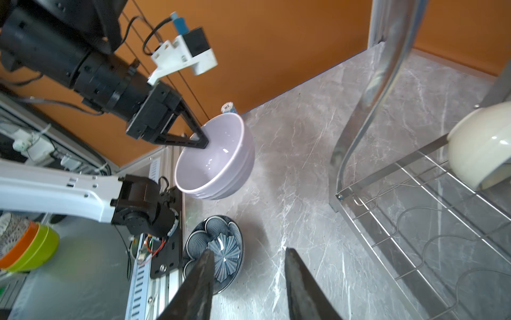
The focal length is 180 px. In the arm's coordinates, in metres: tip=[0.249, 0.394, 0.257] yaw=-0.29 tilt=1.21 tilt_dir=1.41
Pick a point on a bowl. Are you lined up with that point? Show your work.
Bowl: pixel (205, 172)
Spot straight below the gripper: (303, 303)
Gap right in the image ~ -0.102 m
Gap up in the image ~ 0.135 m
Image right, in the arm's axes = (cos(yaw), sin(yaw)) = (cos(-0.29), sin(-0.29)) = (0.958, -0.286)
Image up, in the arm's axes = (-sin(yaw), cos(yaw)) = (0.286, 0.958)
Move = gap right * image right + gap up * image up = -0.102 * (0.958, -0.286) + 0.135 * (0.286, 0.958) = (-0.059, 0.159) m
New position = tip + move = (0.249, 0.394) + (-0.059, 0.159) = (0.190, 0.553) m
Distance to move = sqrt((-0.059)**2 + 0.159**2) = 0.170 m
Lined up (within 0.02 m)? 0.170 >= 0.02, so no
